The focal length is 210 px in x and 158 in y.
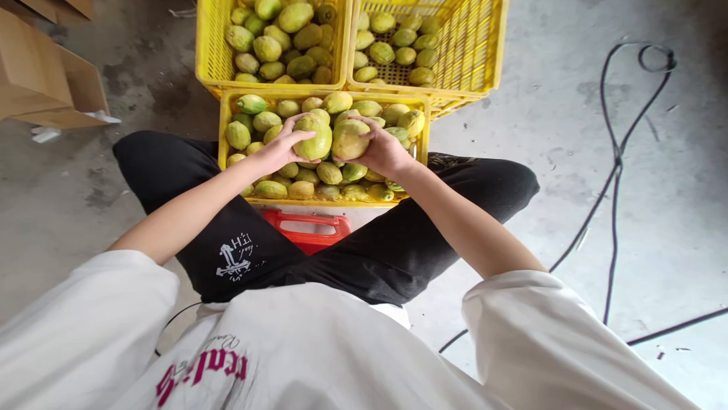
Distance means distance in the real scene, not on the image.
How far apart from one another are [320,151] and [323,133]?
0.035 meters

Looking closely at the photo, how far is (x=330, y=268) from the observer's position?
0.369 m

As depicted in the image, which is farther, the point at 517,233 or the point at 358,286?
the point at 517,233

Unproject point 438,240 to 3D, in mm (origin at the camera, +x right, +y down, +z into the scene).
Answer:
(101, 67, 354)

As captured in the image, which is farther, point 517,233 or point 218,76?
point 517,233

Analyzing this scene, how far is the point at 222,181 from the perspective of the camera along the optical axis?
0.797 feet

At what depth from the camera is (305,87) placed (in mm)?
435

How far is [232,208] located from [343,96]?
378 millimetres

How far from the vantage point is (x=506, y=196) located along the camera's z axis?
1.106ft

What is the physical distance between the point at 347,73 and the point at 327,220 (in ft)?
1.677

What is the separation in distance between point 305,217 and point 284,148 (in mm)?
412

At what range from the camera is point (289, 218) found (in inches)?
24.66

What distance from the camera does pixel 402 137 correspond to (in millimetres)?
482

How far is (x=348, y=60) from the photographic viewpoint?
0.451 meters

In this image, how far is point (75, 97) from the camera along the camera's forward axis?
42.8 centimetres

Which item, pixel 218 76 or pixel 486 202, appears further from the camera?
pixel 218 76

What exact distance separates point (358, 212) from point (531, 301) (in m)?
0.567

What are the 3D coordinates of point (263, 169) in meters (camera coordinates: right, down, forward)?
(-0.144, -0.067, 0.274)

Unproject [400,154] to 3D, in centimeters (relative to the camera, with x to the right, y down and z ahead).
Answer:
(4.9, -9.5, 31.4)

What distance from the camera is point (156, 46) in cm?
49.0

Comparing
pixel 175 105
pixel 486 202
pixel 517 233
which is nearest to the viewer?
pixel 486 202

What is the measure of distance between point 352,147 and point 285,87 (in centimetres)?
29.7

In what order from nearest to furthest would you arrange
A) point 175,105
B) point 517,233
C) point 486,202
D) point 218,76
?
point 486,202, point 218,76, point 175,105, point 517,233
